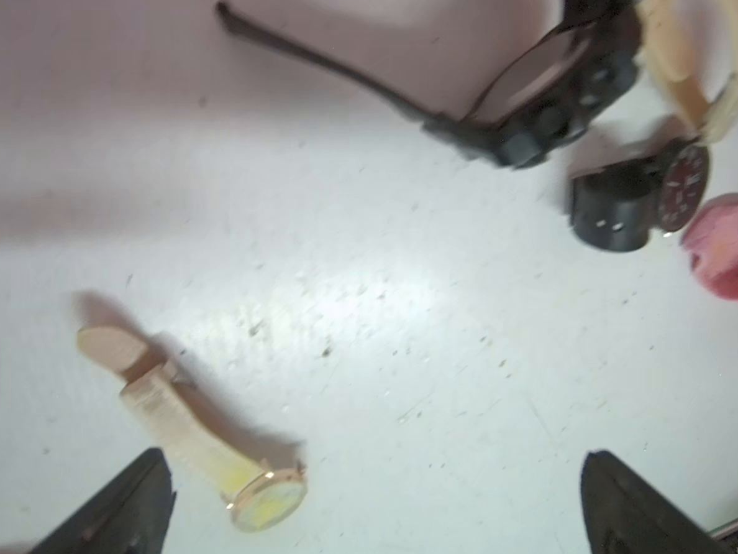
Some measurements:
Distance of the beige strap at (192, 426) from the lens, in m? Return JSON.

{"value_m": 0.165}

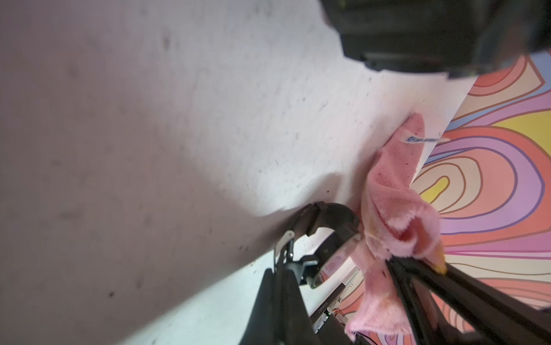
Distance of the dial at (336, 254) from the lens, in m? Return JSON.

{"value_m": 0.108}

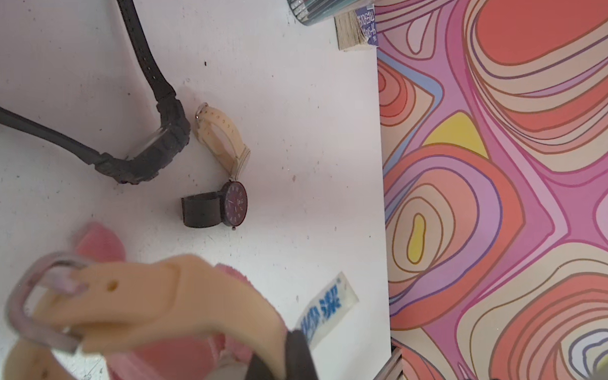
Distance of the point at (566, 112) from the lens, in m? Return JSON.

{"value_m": 0.584}

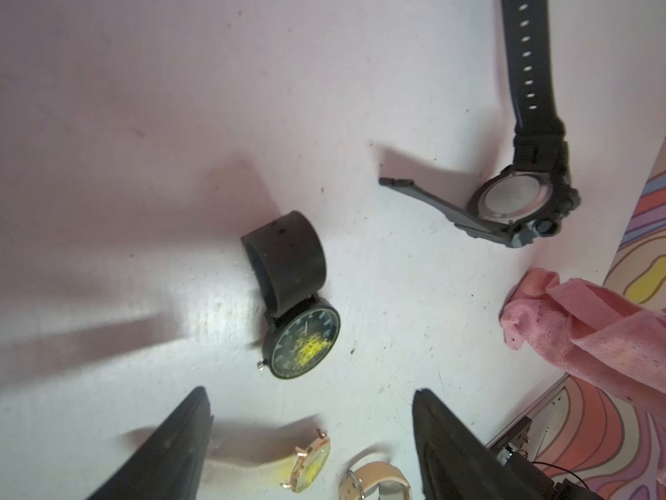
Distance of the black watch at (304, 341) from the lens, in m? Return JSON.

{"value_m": 0.130}

